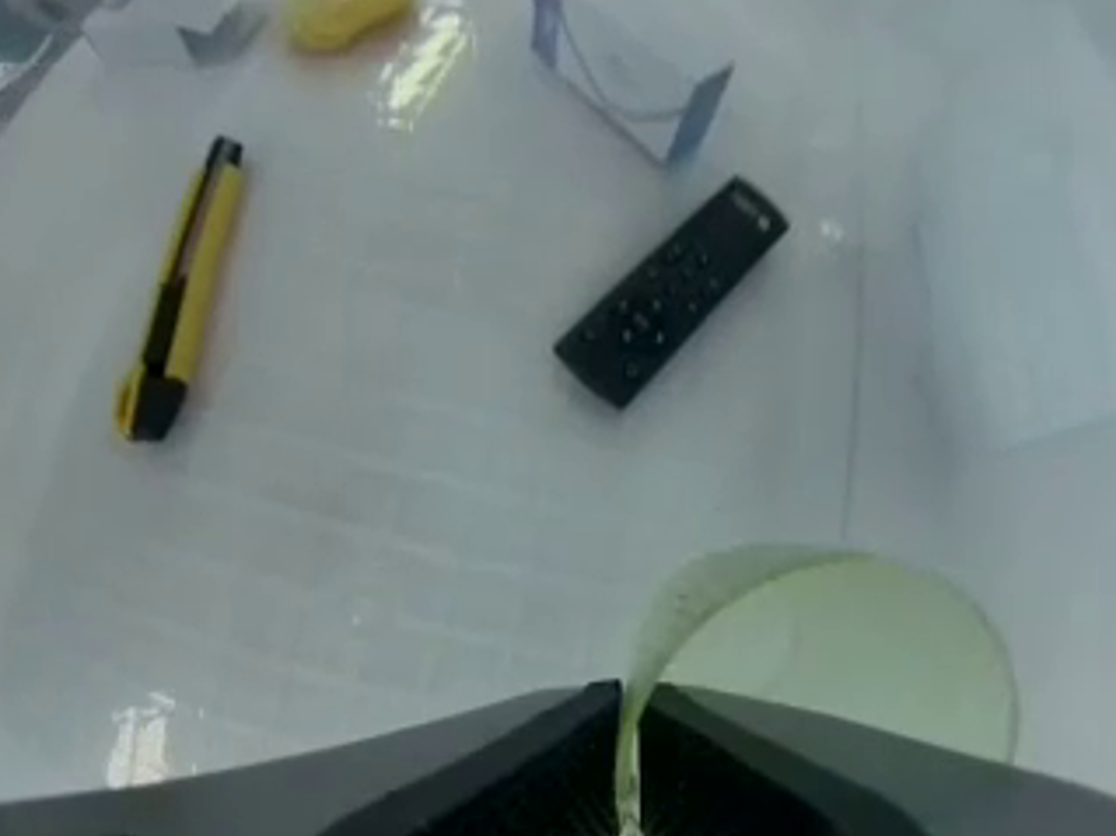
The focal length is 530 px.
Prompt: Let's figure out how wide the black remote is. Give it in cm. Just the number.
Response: 4.6

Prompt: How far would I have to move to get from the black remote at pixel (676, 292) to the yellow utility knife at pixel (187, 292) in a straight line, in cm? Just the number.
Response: 25.5

